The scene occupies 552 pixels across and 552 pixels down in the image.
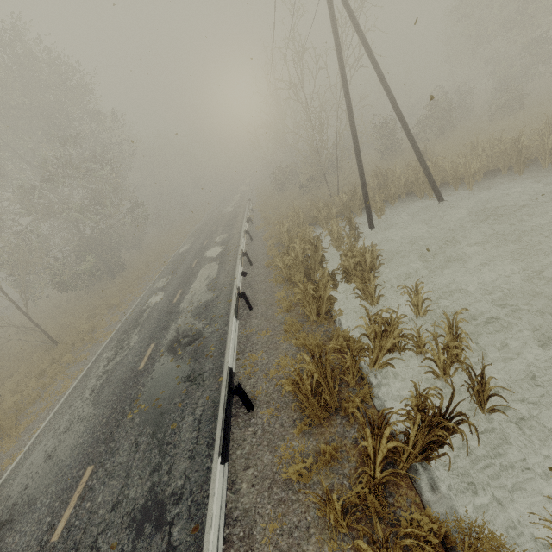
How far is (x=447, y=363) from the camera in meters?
5.96

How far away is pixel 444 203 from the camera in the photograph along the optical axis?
14.2 meters

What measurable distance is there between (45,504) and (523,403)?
11047 mm

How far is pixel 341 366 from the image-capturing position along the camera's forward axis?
7.07 m

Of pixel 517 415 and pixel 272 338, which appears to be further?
pixel 272 338

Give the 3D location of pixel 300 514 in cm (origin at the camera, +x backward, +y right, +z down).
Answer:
(-481, 43, 416)

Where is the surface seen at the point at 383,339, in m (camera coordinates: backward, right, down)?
(-6.79, 2.64, 1.56)

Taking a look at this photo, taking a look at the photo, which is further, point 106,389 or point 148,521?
point 106,389

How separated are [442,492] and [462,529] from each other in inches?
41.2

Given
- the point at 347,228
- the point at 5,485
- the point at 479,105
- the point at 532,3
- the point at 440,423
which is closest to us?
the point at 440,423

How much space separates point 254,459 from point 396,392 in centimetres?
361

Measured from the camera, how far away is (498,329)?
7074 millimetres

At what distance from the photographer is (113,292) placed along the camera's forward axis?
22125 millimetres

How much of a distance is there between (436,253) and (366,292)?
4.17 metres

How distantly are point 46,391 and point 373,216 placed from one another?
18848 millimetres

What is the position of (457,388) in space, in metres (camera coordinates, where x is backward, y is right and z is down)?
(-6.21, 4.09, 2.53)

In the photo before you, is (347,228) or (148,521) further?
(347,228)

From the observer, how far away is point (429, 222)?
13.2 metres

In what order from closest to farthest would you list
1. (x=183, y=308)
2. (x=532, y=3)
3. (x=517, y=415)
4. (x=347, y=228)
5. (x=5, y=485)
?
(x=517, y=415)
(x=5, y=485)
(x=183, y=308)
(x=347, y=228)
(x=532, y=3)

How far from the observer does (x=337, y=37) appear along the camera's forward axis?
1127cm

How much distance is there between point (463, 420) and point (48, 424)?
12.6 m

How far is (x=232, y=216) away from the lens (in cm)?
3169
